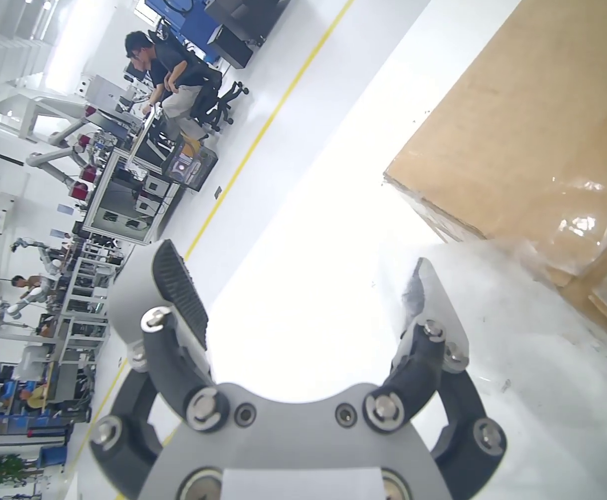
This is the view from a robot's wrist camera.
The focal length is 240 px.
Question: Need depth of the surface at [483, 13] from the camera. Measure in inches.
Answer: 12.5

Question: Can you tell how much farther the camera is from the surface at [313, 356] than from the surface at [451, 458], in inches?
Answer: 12.0

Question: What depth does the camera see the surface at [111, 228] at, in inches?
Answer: 118.7

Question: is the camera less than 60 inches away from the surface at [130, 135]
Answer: no

